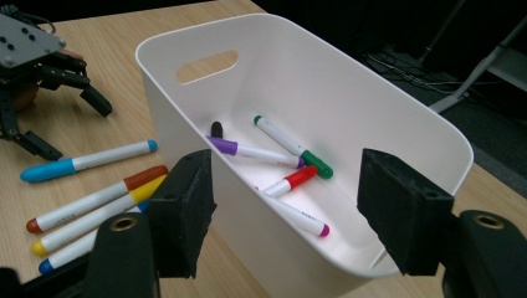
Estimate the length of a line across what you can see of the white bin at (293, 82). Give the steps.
Real size ≈ 21.7 cm
Edges: (216, 230), (344, 54)
Size in pixels = sqrt((344 - 216)^2 + (230 - 54)^2) = 218 px
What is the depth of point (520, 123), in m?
1.739
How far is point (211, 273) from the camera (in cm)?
26.1
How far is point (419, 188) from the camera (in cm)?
6.9
